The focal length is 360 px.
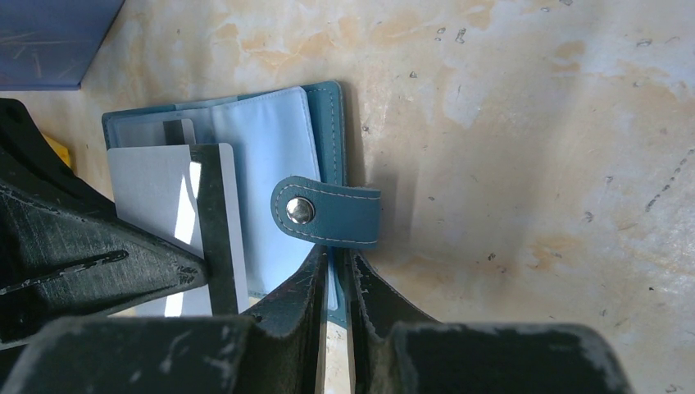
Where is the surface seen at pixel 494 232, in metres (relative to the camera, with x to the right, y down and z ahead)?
(0.050, 0.011, 0.119)

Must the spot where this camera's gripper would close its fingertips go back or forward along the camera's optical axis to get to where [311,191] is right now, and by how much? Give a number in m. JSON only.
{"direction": "back", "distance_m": 0.026}

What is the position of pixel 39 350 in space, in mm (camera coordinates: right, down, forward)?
(-28, 14, 31)

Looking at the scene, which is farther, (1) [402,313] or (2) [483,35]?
(2) [483,35]

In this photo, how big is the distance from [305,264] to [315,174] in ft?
0.133

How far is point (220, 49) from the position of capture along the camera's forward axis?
16.6 centimetres

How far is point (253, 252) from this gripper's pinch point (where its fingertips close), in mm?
51

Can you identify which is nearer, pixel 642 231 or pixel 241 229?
pixel 642 231

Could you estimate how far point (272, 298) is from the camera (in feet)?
0.284

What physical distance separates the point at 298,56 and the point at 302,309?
0.349 feet

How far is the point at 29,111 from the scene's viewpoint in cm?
29.4

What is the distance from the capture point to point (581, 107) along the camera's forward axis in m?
0.099

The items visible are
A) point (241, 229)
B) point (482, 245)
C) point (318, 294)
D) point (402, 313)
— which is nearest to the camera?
point (402, 313)

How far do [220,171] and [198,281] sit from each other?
0.053 metres

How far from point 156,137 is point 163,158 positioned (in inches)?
1.16

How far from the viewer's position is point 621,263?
102mm

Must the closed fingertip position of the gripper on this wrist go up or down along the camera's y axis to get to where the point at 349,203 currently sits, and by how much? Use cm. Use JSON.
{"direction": "up", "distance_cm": 1.9}

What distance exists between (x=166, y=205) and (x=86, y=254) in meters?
0.038

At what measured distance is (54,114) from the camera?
0.891ft

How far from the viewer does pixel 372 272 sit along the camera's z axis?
0.105m

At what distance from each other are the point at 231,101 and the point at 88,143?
0.527 feet

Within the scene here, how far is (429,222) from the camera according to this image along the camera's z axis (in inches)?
5.14

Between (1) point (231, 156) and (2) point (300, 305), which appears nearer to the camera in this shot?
(2) point (300, 305)

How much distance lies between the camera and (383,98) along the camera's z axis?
0.129 m

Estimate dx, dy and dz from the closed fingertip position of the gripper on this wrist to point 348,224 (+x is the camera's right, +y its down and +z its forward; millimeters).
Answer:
(4, -11, -21)

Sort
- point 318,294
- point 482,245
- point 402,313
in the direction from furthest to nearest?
point 482,245, point 318,294, point 402,313

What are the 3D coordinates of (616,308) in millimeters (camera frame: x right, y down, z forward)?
(81, 33, 106)
